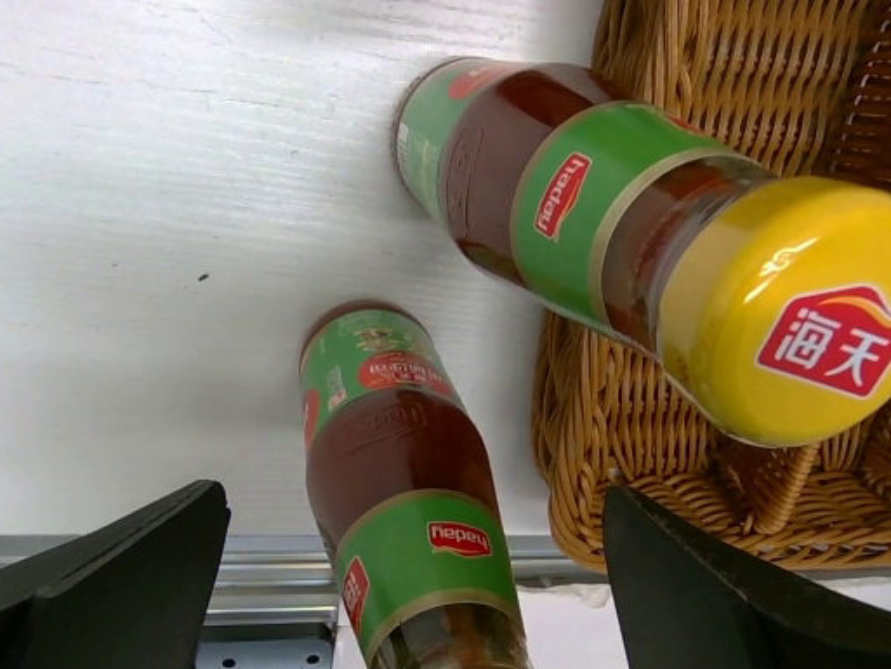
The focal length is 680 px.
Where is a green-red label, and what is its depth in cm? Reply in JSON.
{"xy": [426, 551], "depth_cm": 14.2}
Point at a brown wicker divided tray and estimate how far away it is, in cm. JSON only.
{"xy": [871, 94], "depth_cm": 24.1}
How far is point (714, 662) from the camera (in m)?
0.09
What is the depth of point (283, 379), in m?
0.27
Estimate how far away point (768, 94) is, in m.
0.25
